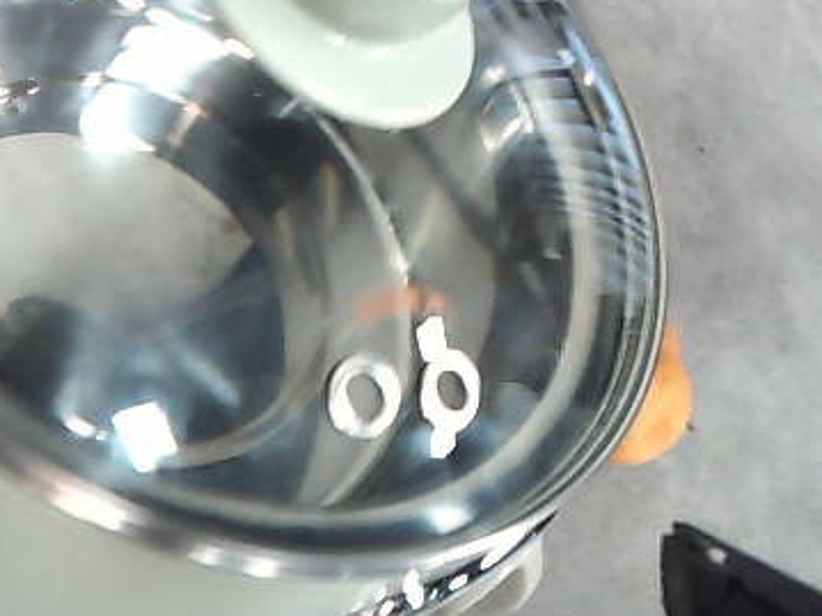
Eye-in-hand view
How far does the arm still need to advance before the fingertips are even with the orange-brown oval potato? About 0.268m
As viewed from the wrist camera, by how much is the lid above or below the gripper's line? Up by 0.017m
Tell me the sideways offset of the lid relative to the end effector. Left by 0.043m
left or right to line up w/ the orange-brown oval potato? Right
